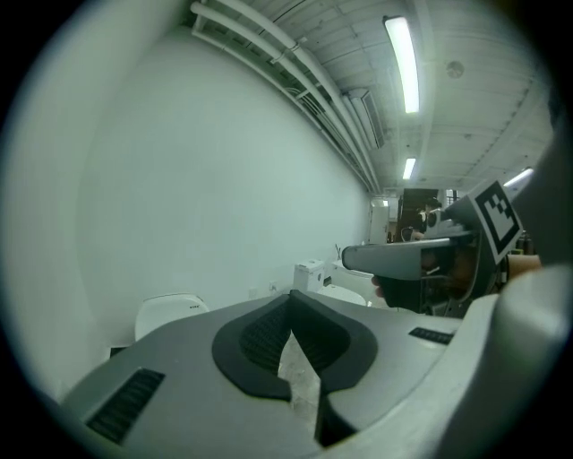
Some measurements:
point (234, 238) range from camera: 3.1 feet
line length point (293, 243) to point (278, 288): 1.6 feet
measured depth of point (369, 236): 14.2 feet
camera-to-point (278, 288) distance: 4.4 feet
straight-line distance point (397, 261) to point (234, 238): 3.2 feet
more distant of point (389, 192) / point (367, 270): point (389, 192)
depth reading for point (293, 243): 4.7 feet
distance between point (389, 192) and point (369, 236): 5.4 feet
